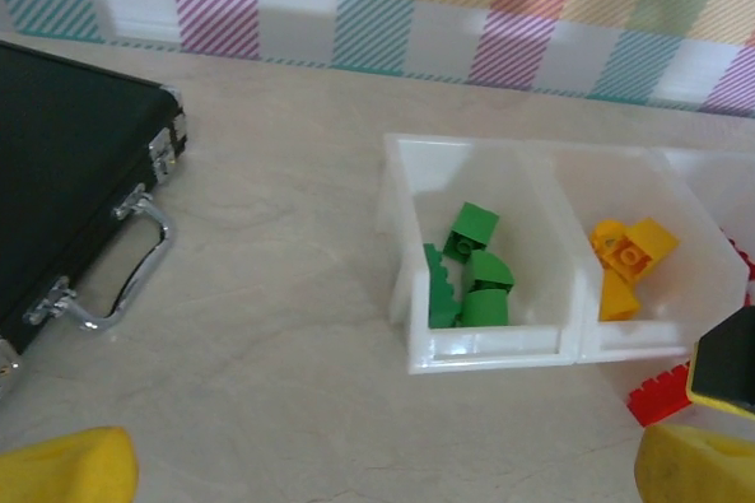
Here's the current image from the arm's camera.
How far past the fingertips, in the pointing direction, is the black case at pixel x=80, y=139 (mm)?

287 millimeters

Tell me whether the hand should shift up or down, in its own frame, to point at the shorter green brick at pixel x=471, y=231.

down

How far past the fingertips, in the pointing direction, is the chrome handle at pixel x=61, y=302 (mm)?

198 millimeters

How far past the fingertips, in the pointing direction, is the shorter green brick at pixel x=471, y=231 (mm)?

304 millimeters

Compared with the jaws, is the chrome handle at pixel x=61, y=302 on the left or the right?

left

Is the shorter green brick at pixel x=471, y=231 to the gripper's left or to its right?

right

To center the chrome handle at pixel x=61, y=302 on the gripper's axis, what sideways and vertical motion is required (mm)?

198 millimeters left and 83 millimeters down

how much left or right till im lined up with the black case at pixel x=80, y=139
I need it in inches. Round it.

8 inches left

